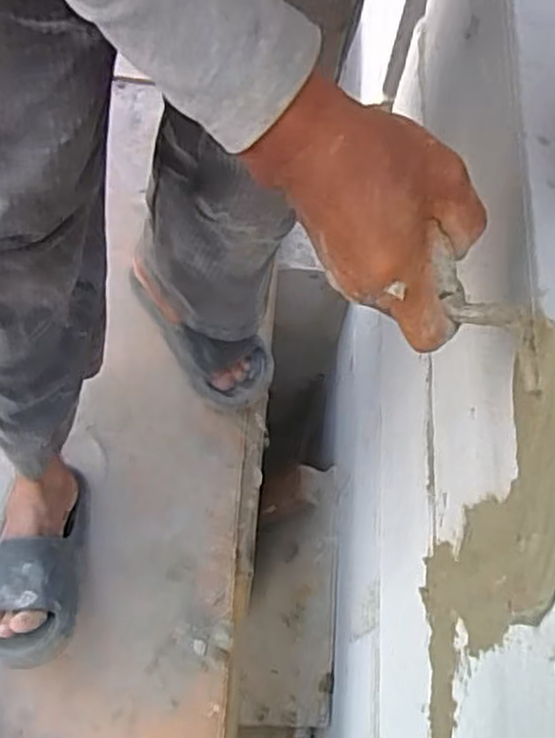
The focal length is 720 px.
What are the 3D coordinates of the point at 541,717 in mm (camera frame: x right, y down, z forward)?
(120, 160, 321)

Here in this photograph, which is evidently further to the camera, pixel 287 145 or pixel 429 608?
pixel 429 608

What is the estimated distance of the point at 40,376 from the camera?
2.130ft

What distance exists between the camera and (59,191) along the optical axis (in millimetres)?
496

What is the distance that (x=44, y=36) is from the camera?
17.22 inches

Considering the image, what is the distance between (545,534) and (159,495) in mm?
613

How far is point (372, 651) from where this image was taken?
0.716 metres

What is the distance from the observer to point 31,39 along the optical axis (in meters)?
0.436

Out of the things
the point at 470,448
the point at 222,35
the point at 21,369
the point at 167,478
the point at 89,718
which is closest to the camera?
the point at 222,35

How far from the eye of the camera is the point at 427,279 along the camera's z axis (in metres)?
0.357

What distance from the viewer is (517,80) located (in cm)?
47.7

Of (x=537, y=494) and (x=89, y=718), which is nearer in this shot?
(x=537, y=494)

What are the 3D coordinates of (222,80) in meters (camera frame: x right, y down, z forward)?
(-0.025, -0.128, 0.335)

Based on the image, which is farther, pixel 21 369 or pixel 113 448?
pixel 113 448

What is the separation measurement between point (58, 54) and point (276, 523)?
2.860 feet

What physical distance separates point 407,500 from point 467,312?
0.299m

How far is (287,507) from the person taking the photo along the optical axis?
45.92 inches

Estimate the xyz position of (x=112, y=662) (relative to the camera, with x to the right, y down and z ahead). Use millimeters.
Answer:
(-183, 326, 764)

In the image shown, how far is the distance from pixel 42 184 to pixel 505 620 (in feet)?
1.285

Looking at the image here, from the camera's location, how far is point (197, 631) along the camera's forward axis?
792mm

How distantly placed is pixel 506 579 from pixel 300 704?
0.723 m

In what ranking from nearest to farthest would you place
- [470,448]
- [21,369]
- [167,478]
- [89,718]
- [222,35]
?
[222,35]
[470,448]
[21,369]
[89,718]
[167,478]

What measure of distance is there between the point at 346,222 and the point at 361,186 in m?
0.017
